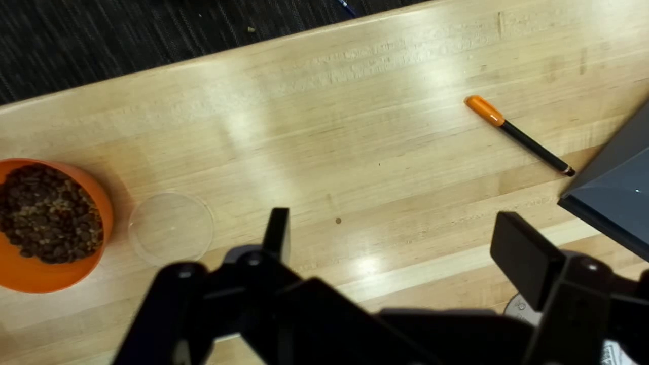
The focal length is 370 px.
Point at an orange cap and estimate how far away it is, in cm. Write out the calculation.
Pixel: (486, 111)
Edges: (468, 97), (502, 123)
Apparent size = √((502 - 468)² + (123 - 97)²) = 43 px
Physical size ≈ 4.3 cm
Distance = focal length × physical size / apparent size = 370 × 4.3 / 43 = 37.0 cm
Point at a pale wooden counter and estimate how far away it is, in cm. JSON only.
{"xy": [349, 142], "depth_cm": 36.8}
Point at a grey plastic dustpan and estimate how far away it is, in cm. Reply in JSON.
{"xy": [620, 189], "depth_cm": 40.6}
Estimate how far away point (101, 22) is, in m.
1.14
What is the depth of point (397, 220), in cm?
39.3
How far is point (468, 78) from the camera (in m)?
0.37
